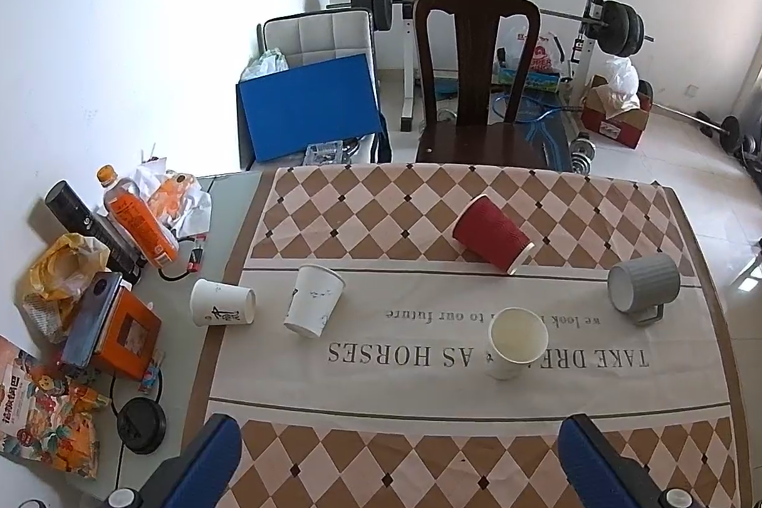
Does the red ribbed paper cup @ (483, 228) measure less than 4 inches in width? Answer in JSON. Answer: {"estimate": true}
At a 4 inches opening, is the small white cup @ (319, 287) narrow enough for the gripper fingers? Answer in JSON. Answer: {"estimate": true}
The small white cup @ (319, 287) is the destination. Which way should the red ribbed paper cup @ (483, 228) be pushed: left or right? Answer in JSON. Answer: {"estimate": "left"}
right or left: where does the orange box @ (626, 129) have to go to get to the orange bottle? Answer in JSON. Answer: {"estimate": "left"}
